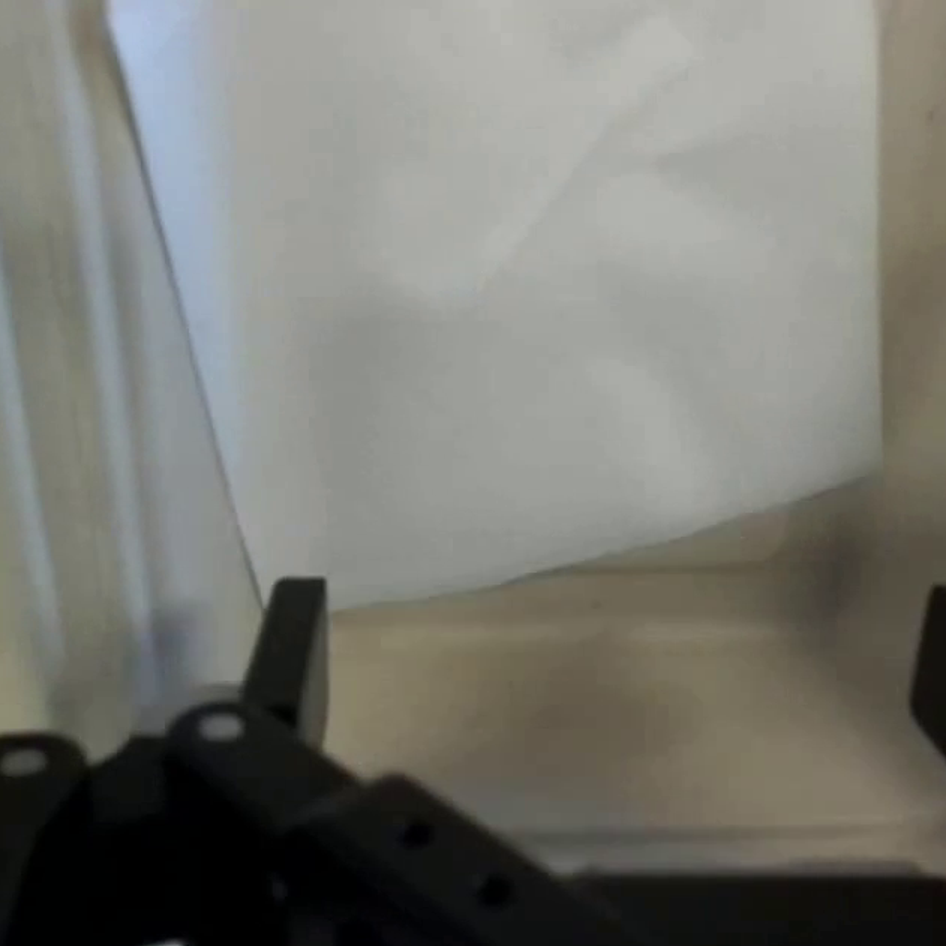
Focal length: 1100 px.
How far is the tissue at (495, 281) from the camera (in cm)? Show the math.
Physical span ≈ 11.3 cm
Edge pixels: (178, 284), (877, 278)
Span in pixels = √((877 − 178)² + (284 − 278)²) = 699 px
Distance from the camera = focal length × physical span ÷ span in pixels = 1100 × 11.3 ÷ 699 = 17.8 cm
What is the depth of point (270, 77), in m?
0.159
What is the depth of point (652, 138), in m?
0.172
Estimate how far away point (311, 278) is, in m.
0.177
